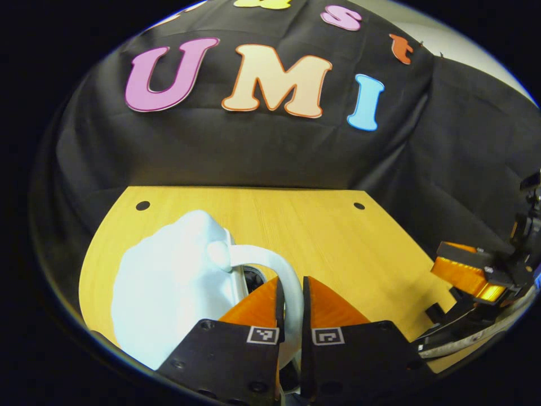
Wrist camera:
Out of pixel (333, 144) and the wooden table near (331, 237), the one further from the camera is pixel (333, 144).
